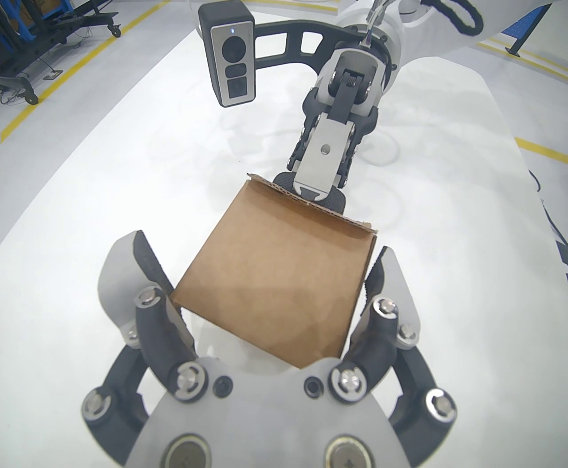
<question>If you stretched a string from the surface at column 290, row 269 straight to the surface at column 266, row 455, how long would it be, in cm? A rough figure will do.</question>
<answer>About 7 centimeters</answer>
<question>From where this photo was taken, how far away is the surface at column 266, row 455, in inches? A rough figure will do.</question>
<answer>About 2 inches</answer>
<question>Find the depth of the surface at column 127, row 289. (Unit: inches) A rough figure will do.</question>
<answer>About 3 inches</answer>
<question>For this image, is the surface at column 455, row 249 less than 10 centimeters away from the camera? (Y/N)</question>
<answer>N</answer>
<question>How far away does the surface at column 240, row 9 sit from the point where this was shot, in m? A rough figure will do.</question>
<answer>About 0.13 meters</answer>
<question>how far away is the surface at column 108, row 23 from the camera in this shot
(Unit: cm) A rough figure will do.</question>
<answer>About 153 centimeters</answer>
